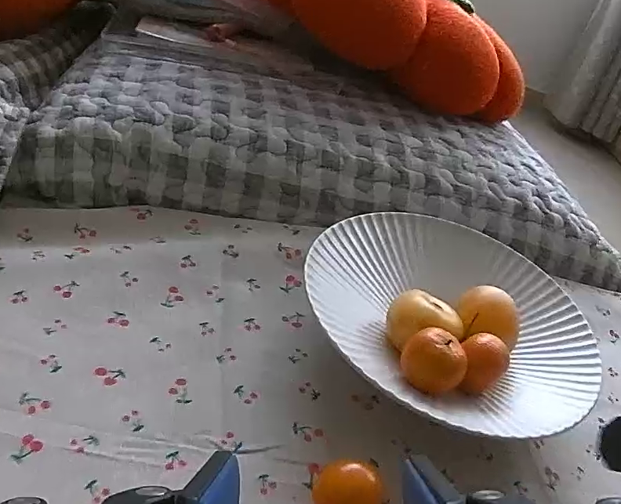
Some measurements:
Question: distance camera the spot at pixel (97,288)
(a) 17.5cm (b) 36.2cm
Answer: b

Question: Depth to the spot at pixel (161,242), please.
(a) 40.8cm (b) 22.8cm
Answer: a

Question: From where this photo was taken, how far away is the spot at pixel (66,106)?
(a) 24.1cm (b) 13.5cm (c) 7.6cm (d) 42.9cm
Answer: d

